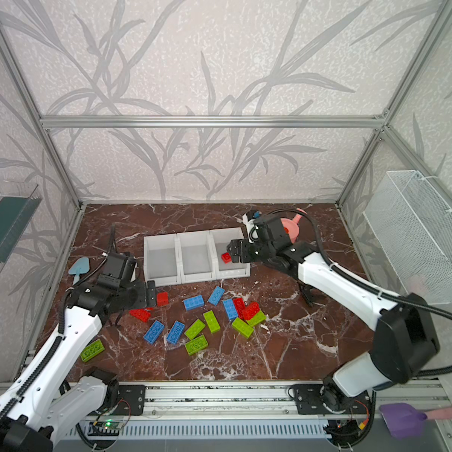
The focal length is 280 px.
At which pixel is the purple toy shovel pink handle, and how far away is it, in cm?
(402, 420), 71.5 cm
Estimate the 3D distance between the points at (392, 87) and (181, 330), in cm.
102.7
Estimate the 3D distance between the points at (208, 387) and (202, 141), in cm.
82.1
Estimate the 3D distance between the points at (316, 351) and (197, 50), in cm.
96.6
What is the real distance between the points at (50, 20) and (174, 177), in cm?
63.2
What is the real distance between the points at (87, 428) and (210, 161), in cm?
94.0
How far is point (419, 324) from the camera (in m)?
0.45
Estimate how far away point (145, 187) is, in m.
1.21
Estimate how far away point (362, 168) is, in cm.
109.6
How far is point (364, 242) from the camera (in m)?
1.12
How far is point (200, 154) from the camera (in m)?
1.09
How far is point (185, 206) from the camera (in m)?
1.22
